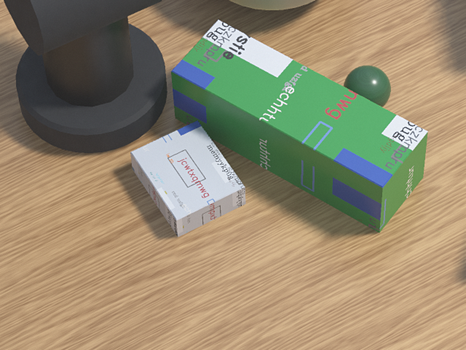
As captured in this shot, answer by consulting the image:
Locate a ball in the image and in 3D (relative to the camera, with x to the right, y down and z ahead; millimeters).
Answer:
(369, 84), at (121, -80, 1608)

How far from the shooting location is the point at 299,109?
155.8 cm

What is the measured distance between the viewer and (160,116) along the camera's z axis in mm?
1645

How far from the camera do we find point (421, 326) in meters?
1.511

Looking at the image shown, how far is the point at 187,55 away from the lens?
159.5 centimetres

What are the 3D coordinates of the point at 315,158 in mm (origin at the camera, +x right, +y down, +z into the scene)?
(70, -14, 1542)

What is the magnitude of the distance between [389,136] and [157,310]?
0.244m

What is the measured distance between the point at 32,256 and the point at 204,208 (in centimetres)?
15.4

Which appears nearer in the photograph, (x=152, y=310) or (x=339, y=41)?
(x=152, y=310)

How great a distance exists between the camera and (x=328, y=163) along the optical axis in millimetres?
1535

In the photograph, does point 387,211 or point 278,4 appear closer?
point 387,211

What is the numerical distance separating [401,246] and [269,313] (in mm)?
132

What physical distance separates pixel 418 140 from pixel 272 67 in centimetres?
14.7

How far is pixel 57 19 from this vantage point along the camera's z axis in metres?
1.477

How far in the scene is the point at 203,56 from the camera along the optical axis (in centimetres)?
159.4

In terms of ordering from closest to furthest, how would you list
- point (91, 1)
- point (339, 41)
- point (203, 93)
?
point (91, 1), point (203, 93), point (339, 41)

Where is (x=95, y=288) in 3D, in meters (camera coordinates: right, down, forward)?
(-0.116, 0.096, 1.541)

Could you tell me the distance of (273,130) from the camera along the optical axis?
5.091 feet
